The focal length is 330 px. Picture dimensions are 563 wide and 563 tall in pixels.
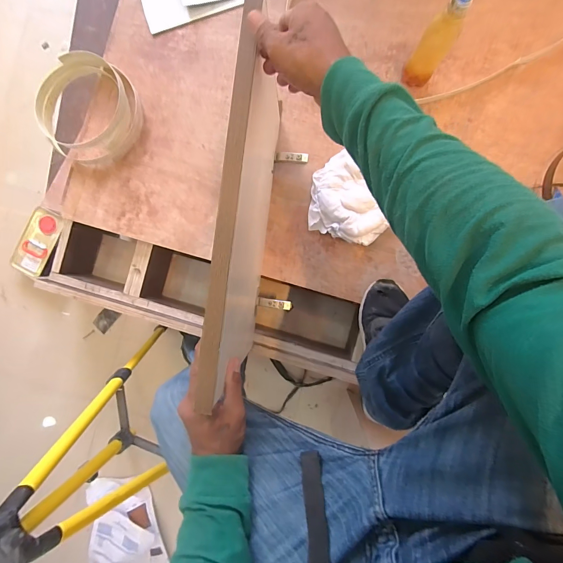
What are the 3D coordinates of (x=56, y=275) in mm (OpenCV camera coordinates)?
(-524, -14, 760)

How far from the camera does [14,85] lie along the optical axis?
107.0 cm

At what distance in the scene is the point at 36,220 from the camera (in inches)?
32.70

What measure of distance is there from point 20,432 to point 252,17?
1.69 m

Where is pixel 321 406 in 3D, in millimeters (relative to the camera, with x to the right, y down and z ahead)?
(123, 383, 1018)

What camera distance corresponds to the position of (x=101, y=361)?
1113mm

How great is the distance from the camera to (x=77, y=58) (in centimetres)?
70.0

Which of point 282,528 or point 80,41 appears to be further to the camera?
point 80,41

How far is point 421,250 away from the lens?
0.28m

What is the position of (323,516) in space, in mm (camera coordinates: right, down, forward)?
(47, 262, 375)

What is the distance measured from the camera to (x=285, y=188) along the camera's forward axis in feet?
2.35

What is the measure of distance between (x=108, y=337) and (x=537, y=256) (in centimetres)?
117.3

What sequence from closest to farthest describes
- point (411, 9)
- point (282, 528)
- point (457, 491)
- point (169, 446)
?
1. point (457, 491)
2. point (282, 528)
3. point (169, 446)
4. point (411, 9)

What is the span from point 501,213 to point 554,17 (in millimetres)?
769

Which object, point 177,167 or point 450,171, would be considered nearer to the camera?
point 450,171

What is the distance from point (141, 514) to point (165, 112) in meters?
1.18

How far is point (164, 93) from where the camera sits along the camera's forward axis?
2.376 feet

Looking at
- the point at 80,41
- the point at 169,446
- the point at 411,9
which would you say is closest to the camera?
the point at 169,446

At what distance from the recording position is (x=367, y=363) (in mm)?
552

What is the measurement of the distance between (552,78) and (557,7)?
14.4 cm

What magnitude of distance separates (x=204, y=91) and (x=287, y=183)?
28.0 centimetres

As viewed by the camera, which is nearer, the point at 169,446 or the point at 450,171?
the point at 450,171

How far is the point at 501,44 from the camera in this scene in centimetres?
66.1
